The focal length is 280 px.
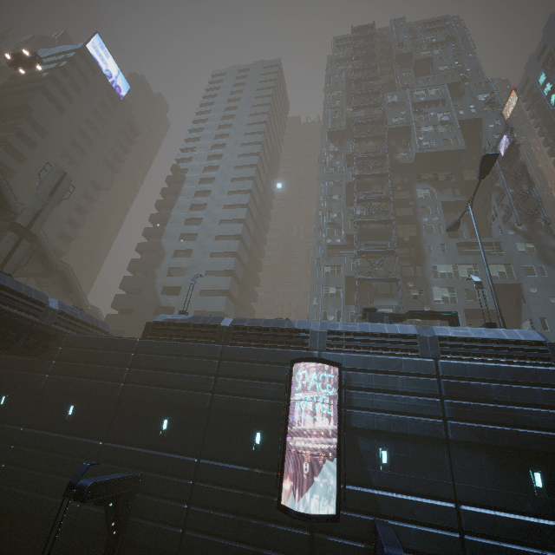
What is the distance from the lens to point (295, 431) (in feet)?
46.9

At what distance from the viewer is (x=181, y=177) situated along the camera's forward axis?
1953 inches

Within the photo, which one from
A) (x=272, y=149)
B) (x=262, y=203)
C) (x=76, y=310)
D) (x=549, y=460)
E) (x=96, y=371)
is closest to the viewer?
(x=549, y=460)

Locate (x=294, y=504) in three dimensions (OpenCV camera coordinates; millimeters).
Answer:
(773, 10362, 12680)

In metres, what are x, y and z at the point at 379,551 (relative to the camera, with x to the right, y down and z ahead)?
(3.70, 9.98, 10.09)

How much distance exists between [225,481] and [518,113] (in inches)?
4128

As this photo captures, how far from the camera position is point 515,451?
40.0 feet

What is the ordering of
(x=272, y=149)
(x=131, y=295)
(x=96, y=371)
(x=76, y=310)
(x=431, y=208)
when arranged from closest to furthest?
(x=96, y=371)
(x=76, y=310)
(x=431, y=208)
(x=131, y=295)
(x=272, y=149)

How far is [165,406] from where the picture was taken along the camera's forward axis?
1627 centimetres

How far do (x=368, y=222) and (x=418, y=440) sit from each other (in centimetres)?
2568

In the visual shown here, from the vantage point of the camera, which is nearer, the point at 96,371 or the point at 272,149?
the point at 96,371

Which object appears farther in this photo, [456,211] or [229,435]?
[456,211]

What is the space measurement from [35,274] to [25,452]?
77.5ft

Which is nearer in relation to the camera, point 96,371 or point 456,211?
point 96,371

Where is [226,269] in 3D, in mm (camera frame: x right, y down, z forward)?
(-6884, -1118, 37656)

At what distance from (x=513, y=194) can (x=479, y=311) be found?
1682cm

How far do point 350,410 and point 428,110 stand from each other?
45.0 metres

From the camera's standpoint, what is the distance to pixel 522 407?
12789 millimetres

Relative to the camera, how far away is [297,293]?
70375 millimetres

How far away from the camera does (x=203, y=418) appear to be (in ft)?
50.9

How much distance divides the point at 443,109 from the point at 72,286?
55722 millimetres

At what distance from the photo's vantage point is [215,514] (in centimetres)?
1309

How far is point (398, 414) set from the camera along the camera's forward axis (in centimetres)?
1375
